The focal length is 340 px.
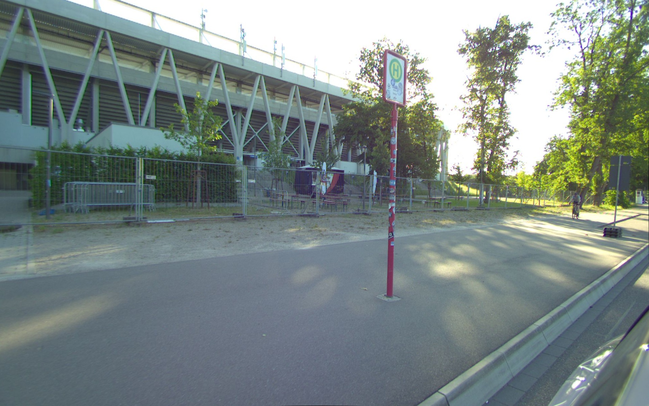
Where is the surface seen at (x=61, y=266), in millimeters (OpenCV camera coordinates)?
(-3999, 1004, 5191)

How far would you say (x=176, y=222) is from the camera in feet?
35.4

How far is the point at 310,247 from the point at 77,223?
23.7 feet

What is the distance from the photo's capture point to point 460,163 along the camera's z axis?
4644cm

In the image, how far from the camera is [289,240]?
27.2 feet

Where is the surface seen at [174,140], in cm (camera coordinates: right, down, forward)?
(-772, -298, 1781)

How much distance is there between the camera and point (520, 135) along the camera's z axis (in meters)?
32.6

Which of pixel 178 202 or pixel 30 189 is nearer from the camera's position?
pixel 30 189

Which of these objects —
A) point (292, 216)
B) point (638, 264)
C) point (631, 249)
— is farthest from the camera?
point (292, 216)

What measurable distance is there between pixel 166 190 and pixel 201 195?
5.58ft

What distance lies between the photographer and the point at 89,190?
1293 cm

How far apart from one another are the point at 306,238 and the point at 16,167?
159 ft

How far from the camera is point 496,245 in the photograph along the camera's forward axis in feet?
29.0

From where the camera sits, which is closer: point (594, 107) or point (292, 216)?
point (292, 216)

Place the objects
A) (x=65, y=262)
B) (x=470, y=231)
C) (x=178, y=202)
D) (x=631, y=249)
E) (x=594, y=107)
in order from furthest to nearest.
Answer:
(x=594, y=107) > (x=178, y=202) > (x=470, y=231) > (x=631, y=249) > (x=65, y=262)

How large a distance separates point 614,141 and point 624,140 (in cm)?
115

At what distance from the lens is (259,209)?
16.6 meters

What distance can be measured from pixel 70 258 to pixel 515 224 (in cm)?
1583

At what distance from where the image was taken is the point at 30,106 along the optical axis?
153ft

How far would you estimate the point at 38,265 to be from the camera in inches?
203

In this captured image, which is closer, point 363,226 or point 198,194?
point 363,226

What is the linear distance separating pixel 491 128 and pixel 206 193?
33520 millimetres

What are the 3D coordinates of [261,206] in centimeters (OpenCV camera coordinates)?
(-321, 41, 1849)
